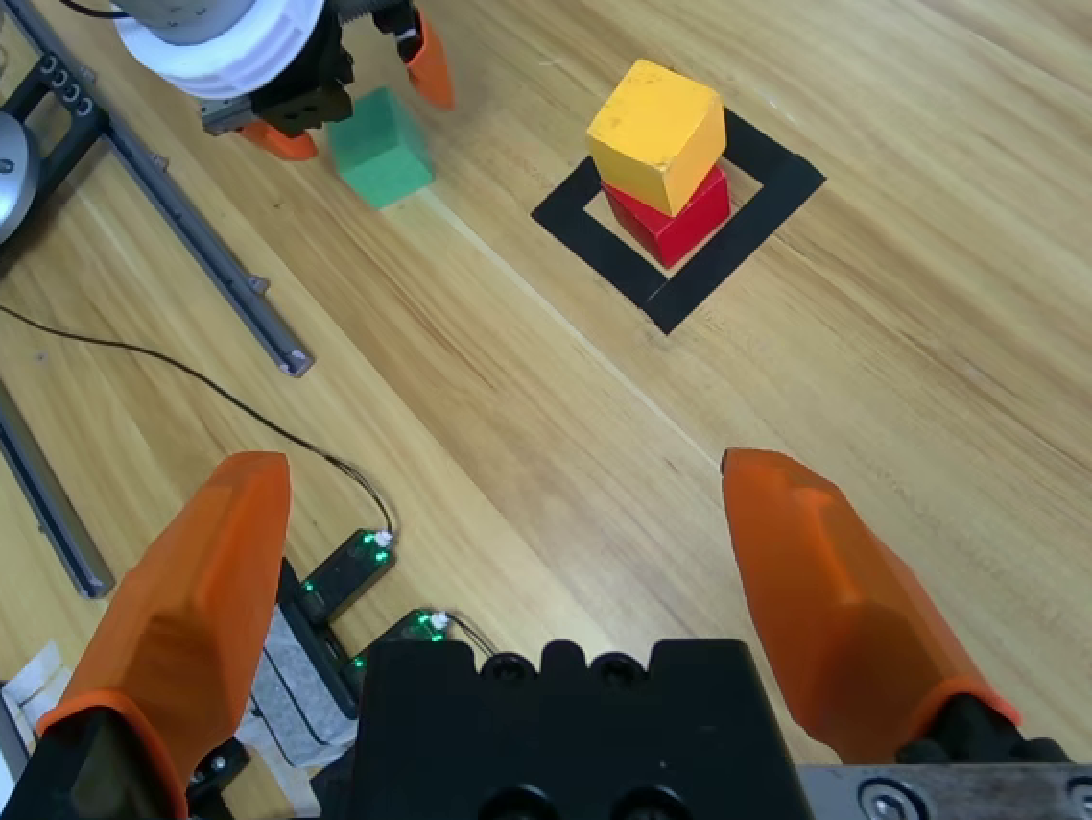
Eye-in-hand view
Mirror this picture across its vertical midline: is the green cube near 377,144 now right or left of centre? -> right
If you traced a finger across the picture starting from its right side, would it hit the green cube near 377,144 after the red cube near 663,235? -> yes
